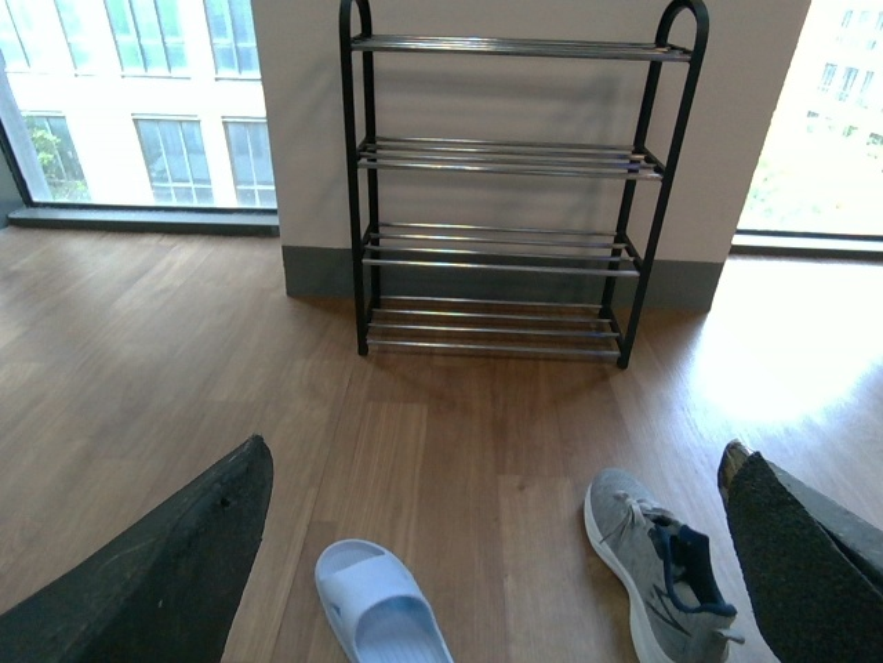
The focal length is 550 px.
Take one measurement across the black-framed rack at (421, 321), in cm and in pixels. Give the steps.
Actual span ≈ 51.8 cm
Edges: (348, 183), (672, 183)
Span in pixels = 672 - 348 = 324 px
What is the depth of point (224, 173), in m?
1.806
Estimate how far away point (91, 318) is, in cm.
111.3
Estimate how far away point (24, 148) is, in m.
1.657
